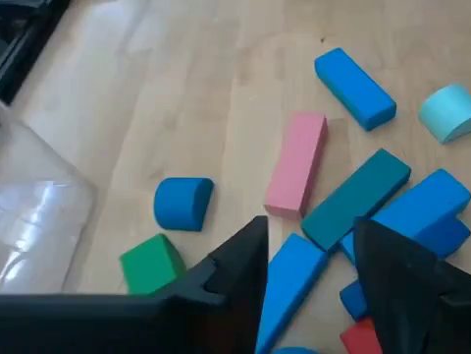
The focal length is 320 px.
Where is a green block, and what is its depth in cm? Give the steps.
Pixel: (371, 186)
Edge pixels: (312, 240), (398, 160)
Size in the image = √((398 - 312)² + (240 - 160)²) = 117 px
Physical size ≈ 7.3 cm
Distance from the camera = focal length × physical size / size in the image = 320 × 7.3 / 117 = 20.0 cm
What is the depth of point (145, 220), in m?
0.228
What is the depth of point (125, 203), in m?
0.240
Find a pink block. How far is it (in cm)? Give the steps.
Pixel: (287, 192)
Edge pixels: (279, 159), (315, 170)
Size in the image = √((315 - 279)² + (170 - 159)²) = 38 px
Physical size ≈ 2.5 cm
Distance from the camera = focal length × physical size / size in the image = 320 × 2.5 / 38 = 21.1 cm
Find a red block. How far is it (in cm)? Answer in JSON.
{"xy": [366, 339], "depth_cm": 14.7}
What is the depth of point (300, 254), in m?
0.178
